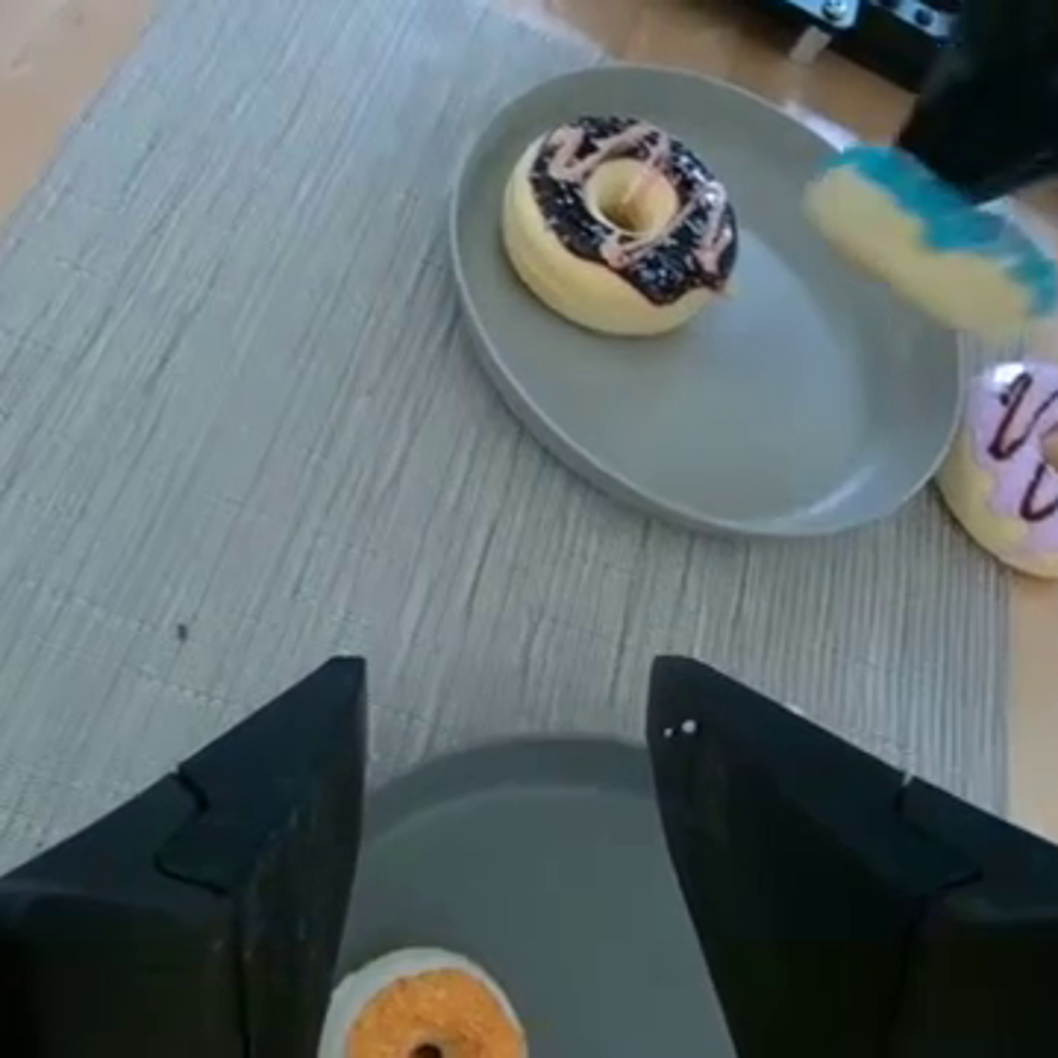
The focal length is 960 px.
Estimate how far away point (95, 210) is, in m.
0.32
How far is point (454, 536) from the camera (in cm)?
30.1
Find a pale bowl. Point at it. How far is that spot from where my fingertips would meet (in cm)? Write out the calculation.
Where the fingertips would meet: at (517, 704), depth ≈ 11.0 cm
Pale bowl: at (818, 371), depth ≈ 36.2 cm
Forward = object depth - fingertip depth = 36.2 - 11.0 = 25.2 cm
Right of the fingertips ≈ 13.9 cm
Down from the fingertips ≈ -8.2 cm
Total distance = √(forward² + right² + down²) = √(25.2² + 13.9² + (-8.2)²) = 29.9 cm
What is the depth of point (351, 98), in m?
0.37
